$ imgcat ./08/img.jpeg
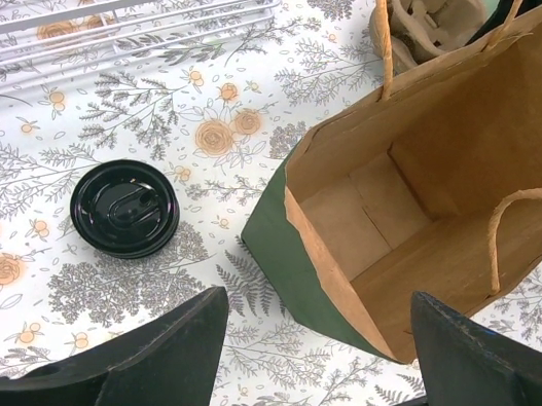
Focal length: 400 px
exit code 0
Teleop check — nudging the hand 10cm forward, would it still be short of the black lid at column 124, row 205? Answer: Yes.
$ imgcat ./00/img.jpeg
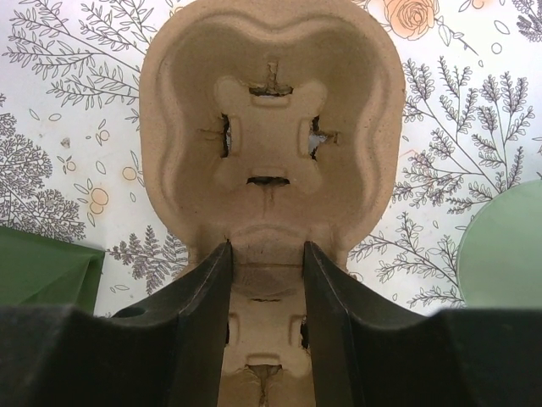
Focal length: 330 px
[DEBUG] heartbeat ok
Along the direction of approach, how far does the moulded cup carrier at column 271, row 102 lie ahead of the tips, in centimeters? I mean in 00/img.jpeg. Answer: 6.2cm.
